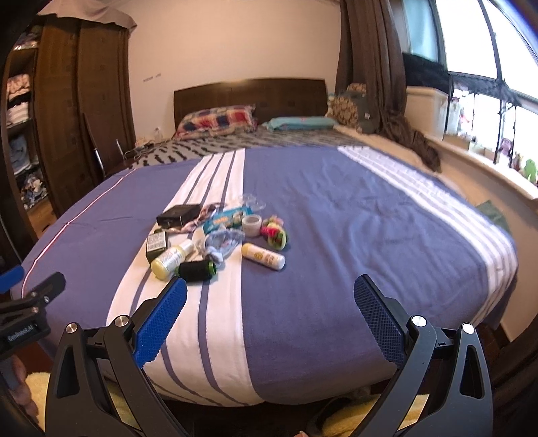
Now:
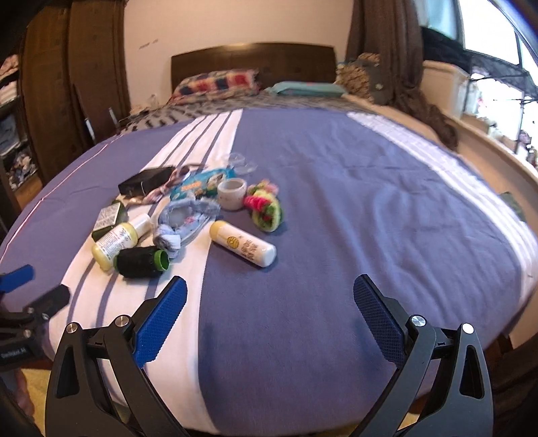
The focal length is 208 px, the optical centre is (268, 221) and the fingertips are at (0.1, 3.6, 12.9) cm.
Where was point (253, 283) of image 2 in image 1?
[273, 279]
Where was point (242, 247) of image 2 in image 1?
[265, 258]
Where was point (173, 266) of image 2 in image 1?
[218, 273]
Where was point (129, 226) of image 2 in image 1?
[179, 247]
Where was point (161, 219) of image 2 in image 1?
[208, 242]
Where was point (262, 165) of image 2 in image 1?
[269, 203]
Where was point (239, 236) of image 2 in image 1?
[262, 252]
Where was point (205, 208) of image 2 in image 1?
[235, 236]
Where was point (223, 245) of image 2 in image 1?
[250, 258]
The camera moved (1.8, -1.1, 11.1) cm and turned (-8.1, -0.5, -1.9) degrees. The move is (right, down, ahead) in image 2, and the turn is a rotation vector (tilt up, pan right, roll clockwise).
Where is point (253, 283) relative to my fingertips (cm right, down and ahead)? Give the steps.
Same point in image 1: (273, 279)
Lens distortion: small
Without the rotation = (273, 279) rotated by (8.1, 0.5, 1.9) degrees = (273, 248)
Disparity in y = 248 − 283 = -35 px
Pixels from centre = 248 − 221 = 27 px
Depth = (focal length × move down − pixels from centre × move ahead) / disparity = (208 × (-1.1) − 27 × 11.1) / (-35) = (-228.8 − 299.7) / (-35) = -528.5 / (-35) = 15.1 cm
Right of the camera = (x − centre x) × depth / focal length = (253 − 268) × 15.1 / 208 = -1.1 cm
Down from the camera = (y − centre y) × depth / focal length = (283 − 221) × 15.1 / 208 = 4.5 cm
Offset = (right, down, depth) − fingertips = (-1.1, 4.5, 15.1) − (0.1, 3.6, 12.9) = (-1.2, 0.9, 2.2) cm
Between the fingers? no
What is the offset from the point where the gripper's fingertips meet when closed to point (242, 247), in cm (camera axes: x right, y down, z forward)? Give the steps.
Same point in image 1: (265, 258)
Lens distortion: small
Without the rotation = (265, 258) rotated by (8.1, 0.5, 1.9) degrees = (266, 228)
Disparity in x = 266 − 242 = 24 px
Pixels from centre = 266 − 268 = -2 px
Depth = (focal length × move right − pixels from centre × move ahead) / disparity = (208 × 1.8 − (-2) × 11.1) / 24 = (374.4 − (-22.2)) / 24 = 396.6 / 24 = 16.5 cm
Right of the camera = (x − centre x) × depth / focal length = (242 − 268) × 16.5 / 208 = -2.1 cm
Down from the camera = (y − centre y) × depth / focal length = (247 − 221) × 16.5 / 208 = 2.1 cm
Offset = (right, down, depth) − fingertips = (-2.1, 2.1, 16.5) − (0.1, 3.6, 12.9) = (-2.2, -1.5, 3.6) cm
Between the fingers? no
